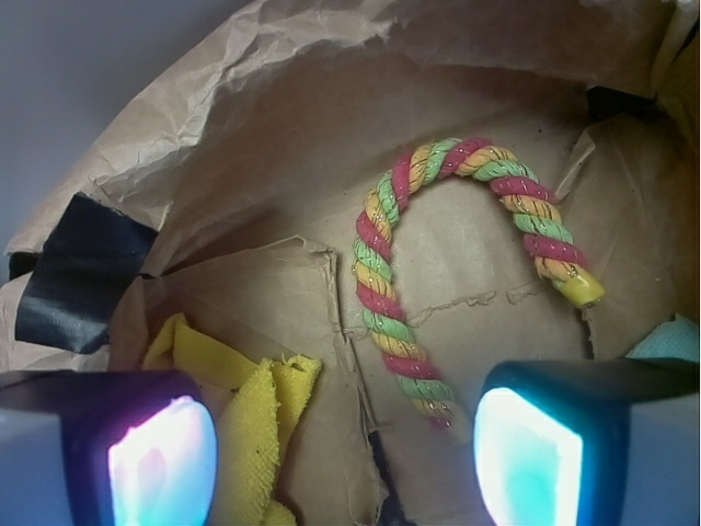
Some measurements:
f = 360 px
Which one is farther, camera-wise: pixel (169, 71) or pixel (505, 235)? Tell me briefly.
Pixel (505, 235), I'd say.
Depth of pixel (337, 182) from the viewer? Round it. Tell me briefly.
Somewhere near 18 cm.
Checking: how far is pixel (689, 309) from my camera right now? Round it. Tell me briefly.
Depth: 15 cm.
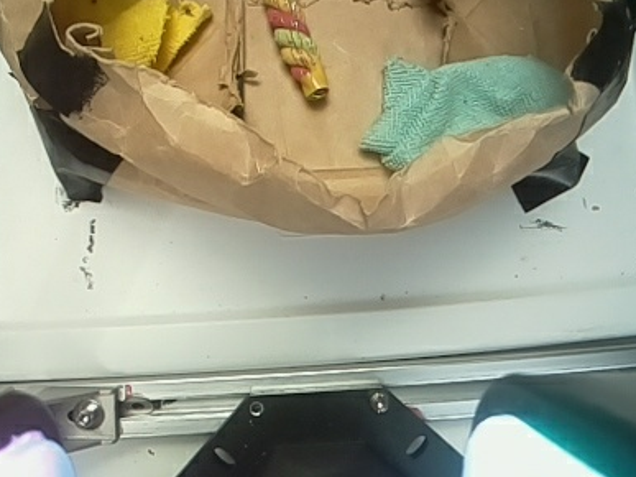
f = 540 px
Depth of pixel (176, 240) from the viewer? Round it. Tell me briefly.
Somewhere near 28 cm.
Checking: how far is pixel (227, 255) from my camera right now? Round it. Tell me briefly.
Depth: 28 cm.
